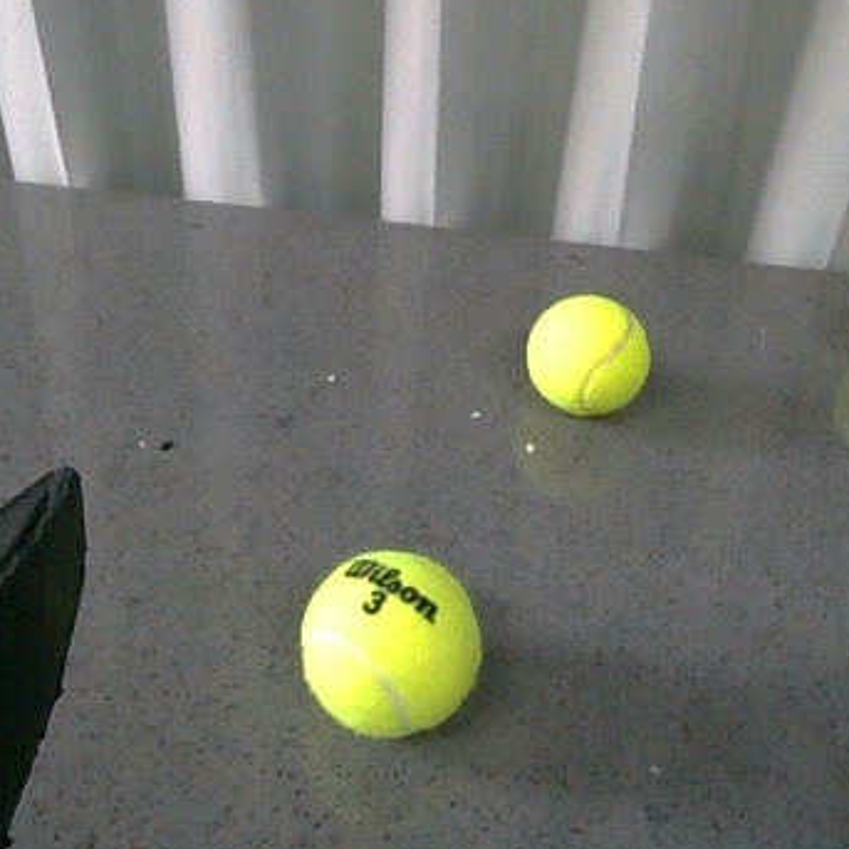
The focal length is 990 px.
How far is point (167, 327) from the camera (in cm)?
61.9
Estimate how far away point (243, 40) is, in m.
0.699
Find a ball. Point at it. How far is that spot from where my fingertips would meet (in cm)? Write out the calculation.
Where the fingertips would meet: at (476, 512), depth ≈ 10.2 cm
Ball: at (394, 649), depth ≈ 35.0 cm
Ahead = object depth - fingertip depth = 35.0 - 10.2 = 24.8 cm
Right of the fingertips ≈ -0.7 cm
Down from the fingertips ≈ 10.1 cm
Distance = √(ahead² + right² + down²) = √(24.8² + (-0.7)² + 10.1²) = 26.8 cm
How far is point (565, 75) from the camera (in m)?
0.680
